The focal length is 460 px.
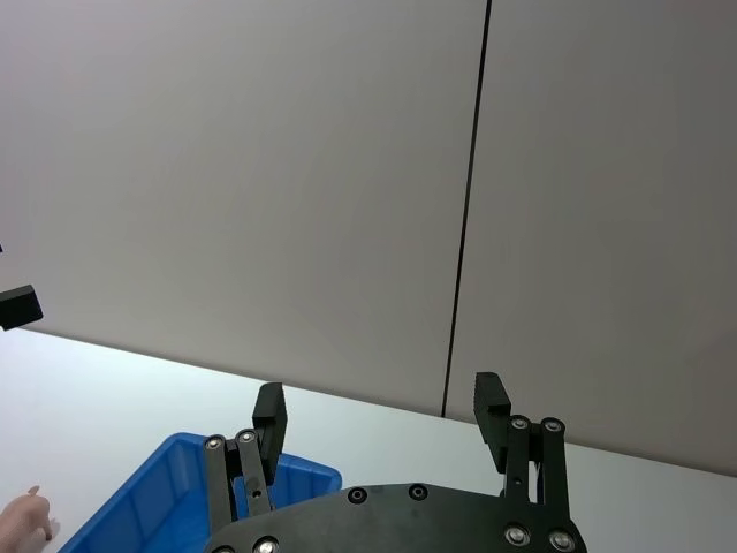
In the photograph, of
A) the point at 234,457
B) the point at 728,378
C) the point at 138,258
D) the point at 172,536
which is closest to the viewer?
the point at 234,457

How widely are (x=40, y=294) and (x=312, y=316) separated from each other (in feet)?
1.493

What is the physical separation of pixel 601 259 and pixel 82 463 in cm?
59.4

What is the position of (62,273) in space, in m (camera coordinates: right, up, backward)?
(-0.453, 0.005, -0.671)

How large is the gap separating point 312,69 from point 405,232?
0.196 meters

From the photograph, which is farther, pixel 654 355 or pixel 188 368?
pixel 188 368

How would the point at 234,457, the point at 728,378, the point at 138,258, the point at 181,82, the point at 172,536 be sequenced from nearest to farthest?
the point at 234,457, the point at 172,536, the point at 728,378, the point at 181,82, the point at 138,258

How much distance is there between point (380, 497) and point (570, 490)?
17.78 inches

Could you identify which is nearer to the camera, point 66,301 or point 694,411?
point 694,411

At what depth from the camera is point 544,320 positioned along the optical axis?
493 millimetres

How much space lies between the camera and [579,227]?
446mm

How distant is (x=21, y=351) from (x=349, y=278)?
525 mm

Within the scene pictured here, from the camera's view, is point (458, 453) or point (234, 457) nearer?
point (234, 457)

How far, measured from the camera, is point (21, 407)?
571 mm

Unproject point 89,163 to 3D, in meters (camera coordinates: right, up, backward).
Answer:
(-0.361, 0.148, -0.585)

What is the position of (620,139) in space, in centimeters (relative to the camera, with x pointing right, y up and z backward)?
(23.0, 12.4, -40.8)

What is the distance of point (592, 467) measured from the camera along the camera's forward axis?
50.3 cm

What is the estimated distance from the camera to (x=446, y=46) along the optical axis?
42.4 cm

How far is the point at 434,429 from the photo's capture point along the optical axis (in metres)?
0.552

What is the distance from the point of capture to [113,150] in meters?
0.568

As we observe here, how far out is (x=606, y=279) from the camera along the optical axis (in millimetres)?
456

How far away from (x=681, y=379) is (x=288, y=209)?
46.5cm

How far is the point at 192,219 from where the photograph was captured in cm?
57.4
